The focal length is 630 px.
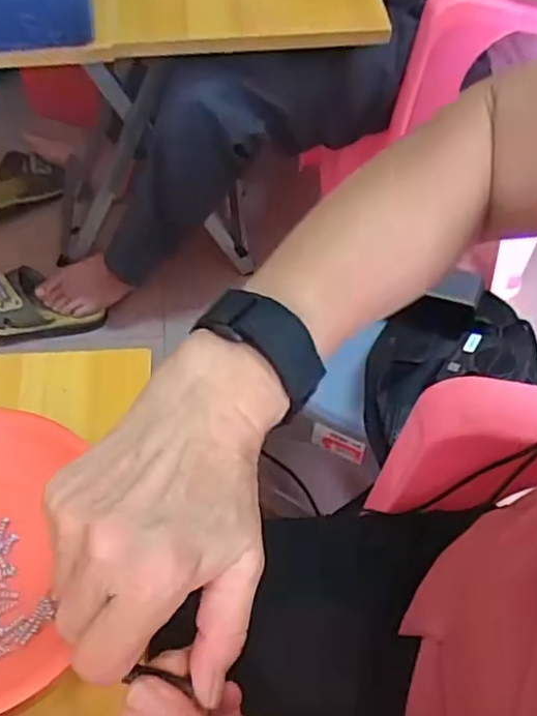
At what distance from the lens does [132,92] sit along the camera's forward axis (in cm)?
97.1

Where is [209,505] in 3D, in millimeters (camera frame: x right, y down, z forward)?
(-24, 59, 240)

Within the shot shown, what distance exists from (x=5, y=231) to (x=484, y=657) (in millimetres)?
1199

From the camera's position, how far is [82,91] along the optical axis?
1192 mm

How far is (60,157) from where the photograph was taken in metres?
1.340

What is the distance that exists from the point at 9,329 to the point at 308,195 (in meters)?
0.672

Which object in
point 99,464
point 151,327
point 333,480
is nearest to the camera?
point 99,464

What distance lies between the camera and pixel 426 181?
1.081ft

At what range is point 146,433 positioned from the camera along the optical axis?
248 mm

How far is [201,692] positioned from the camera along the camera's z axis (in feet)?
0.743

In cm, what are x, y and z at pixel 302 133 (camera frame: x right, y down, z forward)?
(3.7, -27.2, 89.2)

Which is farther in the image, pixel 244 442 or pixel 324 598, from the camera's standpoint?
pixel 324 598

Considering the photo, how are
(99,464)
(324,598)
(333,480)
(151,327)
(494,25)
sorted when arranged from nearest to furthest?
(99,464) < (324,598) < (494,25) < (333,480) < (151,327)

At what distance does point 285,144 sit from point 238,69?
13.1cm

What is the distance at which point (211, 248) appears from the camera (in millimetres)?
1136

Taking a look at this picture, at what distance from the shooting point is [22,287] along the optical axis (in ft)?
3.669

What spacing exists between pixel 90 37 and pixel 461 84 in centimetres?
48.2

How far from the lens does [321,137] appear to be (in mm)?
926

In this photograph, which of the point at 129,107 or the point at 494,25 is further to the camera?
the point at 129,107

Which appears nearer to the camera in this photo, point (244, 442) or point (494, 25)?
point (244, 442)

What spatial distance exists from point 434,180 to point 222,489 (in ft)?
0.598

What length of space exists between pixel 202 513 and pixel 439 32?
0.775 meters

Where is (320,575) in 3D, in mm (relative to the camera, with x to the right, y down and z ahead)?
(43, 187, 514)
